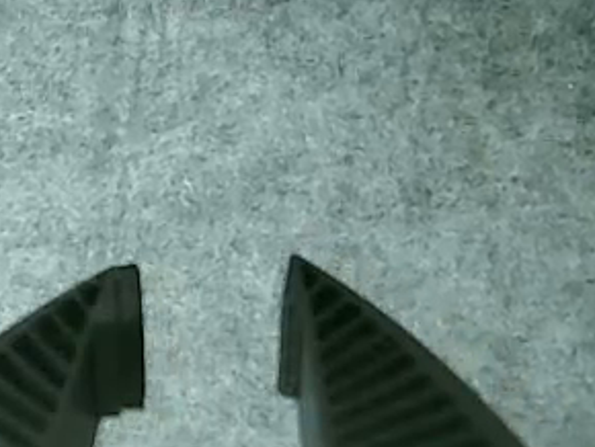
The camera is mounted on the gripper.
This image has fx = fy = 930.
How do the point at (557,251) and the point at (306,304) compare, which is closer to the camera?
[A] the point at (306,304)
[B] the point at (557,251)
[A]
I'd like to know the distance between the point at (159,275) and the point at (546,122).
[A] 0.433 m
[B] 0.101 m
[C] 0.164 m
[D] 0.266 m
[B]
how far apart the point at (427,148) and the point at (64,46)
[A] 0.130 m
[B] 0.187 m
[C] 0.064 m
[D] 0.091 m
[D]
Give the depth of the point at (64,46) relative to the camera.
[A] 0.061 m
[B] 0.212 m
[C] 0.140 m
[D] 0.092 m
[B]
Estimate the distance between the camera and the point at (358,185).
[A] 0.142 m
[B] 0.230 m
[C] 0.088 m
[B]
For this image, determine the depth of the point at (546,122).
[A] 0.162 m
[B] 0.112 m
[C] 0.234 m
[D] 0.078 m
[C]
